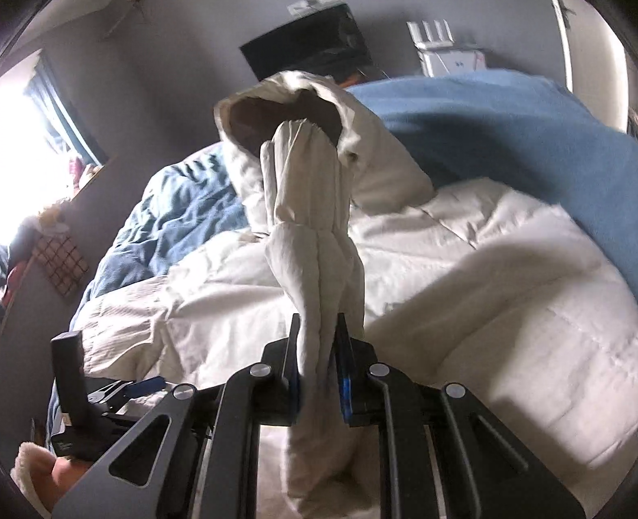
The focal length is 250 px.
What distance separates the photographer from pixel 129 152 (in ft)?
4.430

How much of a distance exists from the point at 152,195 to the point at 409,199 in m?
0.943

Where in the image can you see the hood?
[303, 114]

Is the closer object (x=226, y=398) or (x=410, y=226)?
(x=226, y=398)

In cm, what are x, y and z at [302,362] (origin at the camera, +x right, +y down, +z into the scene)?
(-0.6, 3.8, 8.6)

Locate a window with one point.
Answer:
(23, 134)

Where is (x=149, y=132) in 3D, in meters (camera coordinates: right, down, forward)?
(-1.371, -1.025, 1.474)

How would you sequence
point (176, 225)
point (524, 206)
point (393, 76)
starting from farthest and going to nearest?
point (393, 76)
point (176, 225)
point (524, 206)

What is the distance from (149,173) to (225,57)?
104.4 cm

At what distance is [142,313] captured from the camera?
34.9 centimetres

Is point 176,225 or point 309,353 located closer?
point 309,353

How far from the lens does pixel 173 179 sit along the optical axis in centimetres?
73.2

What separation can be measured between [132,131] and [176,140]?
0.445 metres

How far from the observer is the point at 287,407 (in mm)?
67

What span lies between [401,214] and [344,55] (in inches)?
52.70

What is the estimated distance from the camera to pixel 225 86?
4.536ft

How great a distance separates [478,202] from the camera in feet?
0.813

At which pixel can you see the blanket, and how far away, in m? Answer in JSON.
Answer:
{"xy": [502, 130], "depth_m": 0.273}

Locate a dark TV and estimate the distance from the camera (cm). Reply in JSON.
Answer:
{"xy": [307, 49], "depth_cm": 104.4}

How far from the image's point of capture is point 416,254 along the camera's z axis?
0.813ft

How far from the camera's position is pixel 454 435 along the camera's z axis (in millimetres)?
47
